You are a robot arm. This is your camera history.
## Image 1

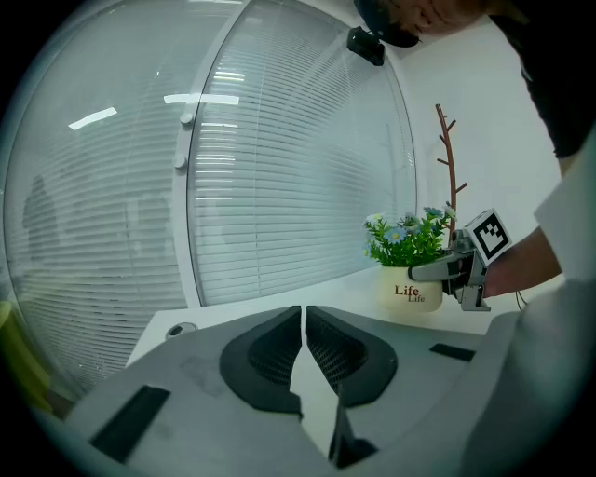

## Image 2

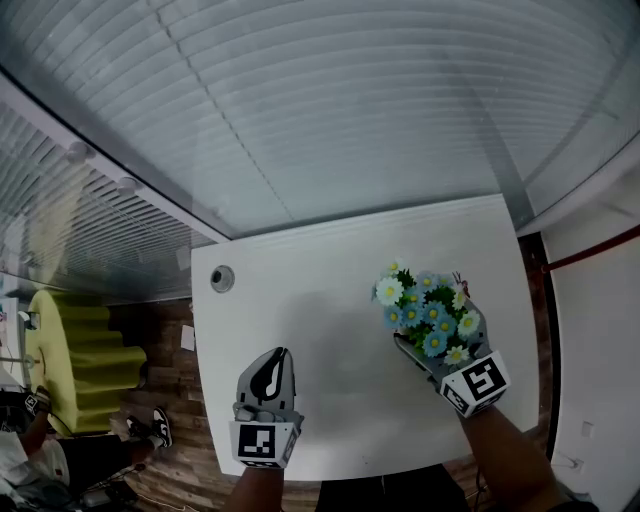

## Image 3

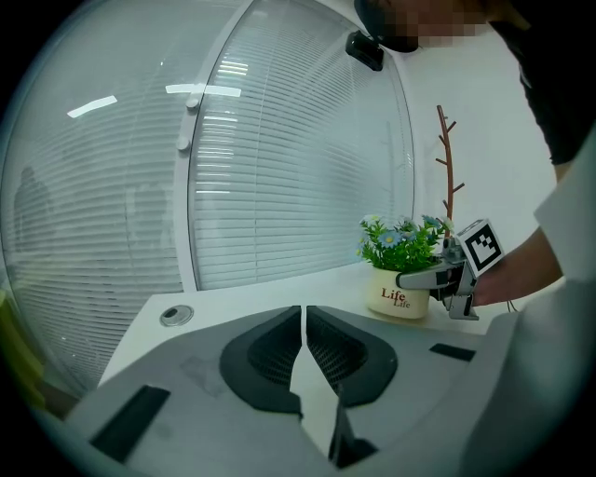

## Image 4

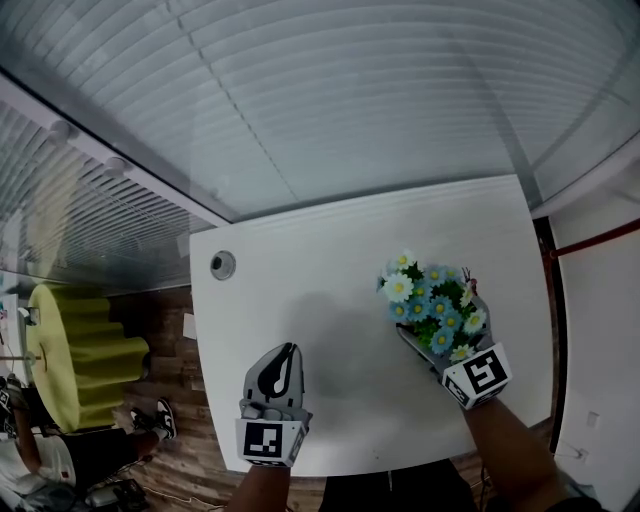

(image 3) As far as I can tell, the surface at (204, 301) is 0.286 metres from the camera.
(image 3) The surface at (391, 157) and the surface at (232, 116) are 0.670 metres apart.
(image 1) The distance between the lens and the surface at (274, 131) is 0.303 metres.
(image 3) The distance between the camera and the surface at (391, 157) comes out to 0.544 metres.
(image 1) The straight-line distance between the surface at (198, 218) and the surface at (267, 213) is 0.157 metres.
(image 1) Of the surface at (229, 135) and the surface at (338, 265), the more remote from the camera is the surface at (338, 265).
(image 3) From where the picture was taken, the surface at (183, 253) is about 0.264 metres away.
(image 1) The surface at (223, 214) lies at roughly 0.287 metres from the camera.
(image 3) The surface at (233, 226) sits 0.309 metres from the camera.
